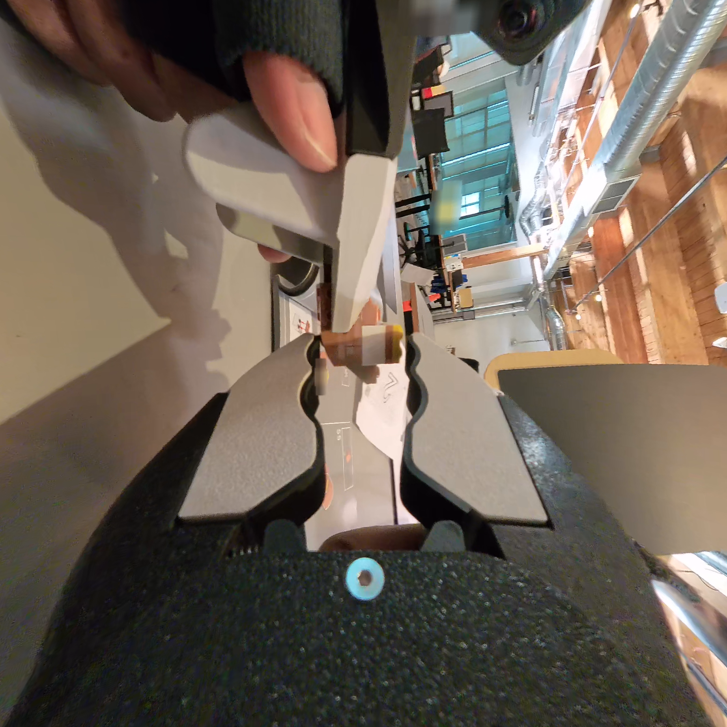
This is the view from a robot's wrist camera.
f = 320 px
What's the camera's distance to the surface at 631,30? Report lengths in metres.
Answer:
From where the picture was taken, the surface at 631,30 is about 3.307 m away.
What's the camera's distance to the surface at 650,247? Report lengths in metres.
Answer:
From where the picture was taken, the surface at 650,247 is about 3.747 m away.
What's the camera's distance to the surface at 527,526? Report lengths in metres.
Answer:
From where the picture was taken, the surface at 527,526 is about 0.062 m away.
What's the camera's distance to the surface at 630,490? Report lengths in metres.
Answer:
From where the picture was taken, the surface at 630,490 is about 0.488 m away.
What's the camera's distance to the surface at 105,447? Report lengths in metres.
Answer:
From where the picture was taken, the surface at 105,447 is about 0.110 m away.
